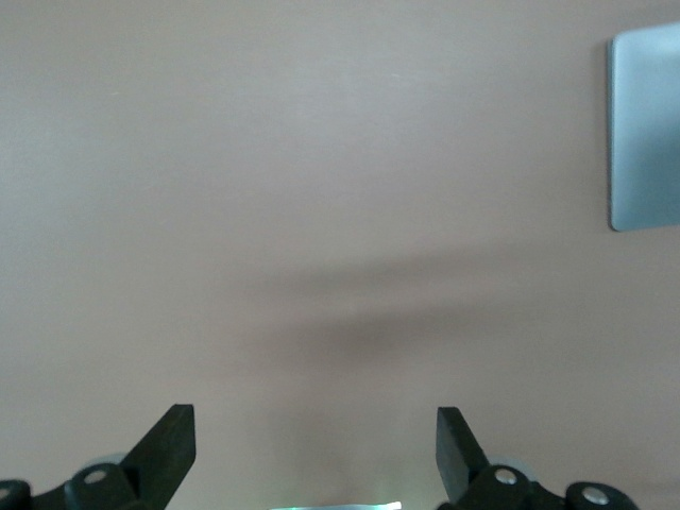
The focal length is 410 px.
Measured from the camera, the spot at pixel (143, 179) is 50 centimeters away.
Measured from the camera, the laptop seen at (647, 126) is 45 centimeters away.
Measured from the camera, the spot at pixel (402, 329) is 52 centimeters away.
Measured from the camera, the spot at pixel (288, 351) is 54 centimeters away.
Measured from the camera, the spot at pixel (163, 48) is 47 centimeters away.
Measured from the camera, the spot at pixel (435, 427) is 55 centimeters away.
